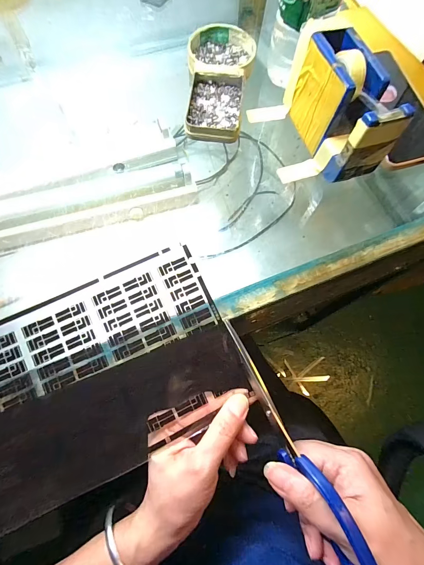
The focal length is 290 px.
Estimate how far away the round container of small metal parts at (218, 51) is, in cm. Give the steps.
Endpoints: (187, 51), (256, 51)
Physical span: about 8.5 cm
Apparent span = 256 - 187 = 69 px
Distance from the camera = focal length * physical span / apparent span = 290 * 8.5 / 69 = 35.7 cm
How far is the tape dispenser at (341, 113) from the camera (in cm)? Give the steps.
Endpoints: (311, 36), (403, 132)
Physical span: about 13.2 cm
Apparent span = sqrt((403 - 311)^2 + (132 - 36)^2) = 133 px
Distance from the camera = focal length * physical span / apparent span = 290 * 13.2 / 133 = 28.8 cm
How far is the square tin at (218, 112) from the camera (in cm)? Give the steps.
Endpoints: (214, 73), (214, 142)
Physical span: about 7.8 cm
Apparent span = 142 - 73 = 69 px
Distance from the camera = focal length * physical span / apparent span = 290 * 7.8 / 69 = 32.8 cm
